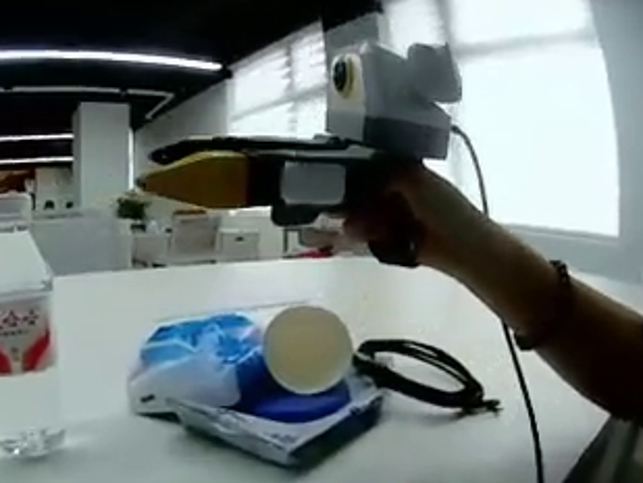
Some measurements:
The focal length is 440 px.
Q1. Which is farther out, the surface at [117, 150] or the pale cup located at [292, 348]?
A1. The surface at [117, 150].

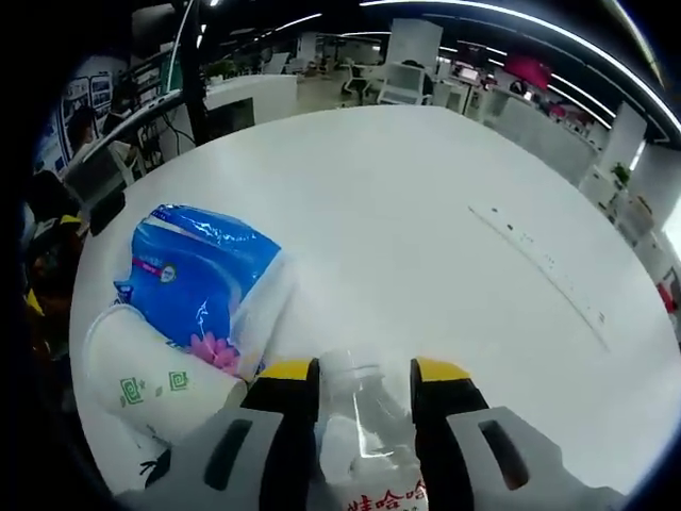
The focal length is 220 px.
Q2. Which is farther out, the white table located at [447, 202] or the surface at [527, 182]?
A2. The surface at [527, 182].

